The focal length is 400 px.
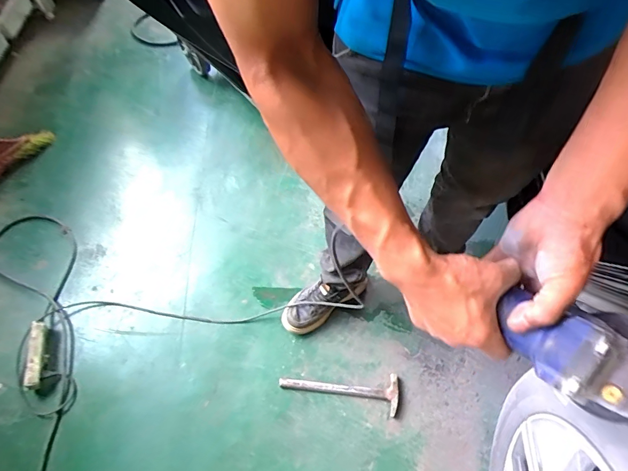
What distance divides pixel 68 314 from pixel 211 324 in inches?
15.26

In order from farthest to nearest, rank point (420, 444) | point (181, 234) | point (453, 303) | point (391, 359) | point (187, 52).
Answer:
point (187, 52) > point (181, 234) > point (391, 359) > point (420, 444) > point (453, 303)

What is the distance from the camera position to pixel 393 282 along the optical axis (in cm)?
37.3

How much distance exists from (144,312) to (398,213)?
97.2cm

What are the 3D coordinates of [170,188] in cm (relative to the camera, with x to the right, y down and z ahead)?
(-48.2, -15.7, 132.8)

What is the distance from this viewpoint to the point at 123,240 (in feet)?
4.07

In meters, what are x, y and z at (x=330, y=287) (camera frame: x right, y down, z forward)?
(0.043, 0.137, 1.041)

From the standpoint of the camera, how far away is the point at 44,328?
1019 millimetres

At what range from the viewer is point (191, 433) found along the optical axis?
0.96 m

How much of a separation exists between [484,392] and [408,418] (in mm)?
204

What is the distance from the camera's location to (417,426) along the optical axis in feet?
3.14

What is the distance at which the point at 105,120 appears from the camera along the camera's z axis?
1281mm

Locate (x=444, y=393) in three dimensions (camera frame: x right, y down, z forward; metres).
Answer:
(0.326, 0.397, 0.991)

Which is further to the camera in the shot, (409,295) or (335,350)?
(335,350)

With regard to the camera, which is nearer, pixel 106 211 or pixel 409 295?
pixel 409 295

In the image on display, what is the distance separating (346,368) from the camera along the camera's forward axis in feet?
3.41

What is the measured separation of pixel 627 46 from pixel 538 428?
2.032ft

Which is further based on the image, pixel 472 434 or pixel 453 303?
pixel 472 434

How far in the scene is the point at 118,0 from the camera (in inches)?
74.23

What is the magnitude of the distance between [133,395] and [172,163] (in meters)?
0.75

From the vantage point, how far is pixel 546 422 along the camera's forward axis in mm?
646

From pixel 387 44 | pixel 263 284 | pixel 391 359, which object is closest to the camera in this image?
pixel 387 44

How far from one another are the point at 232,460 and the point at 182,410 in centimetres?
17.5
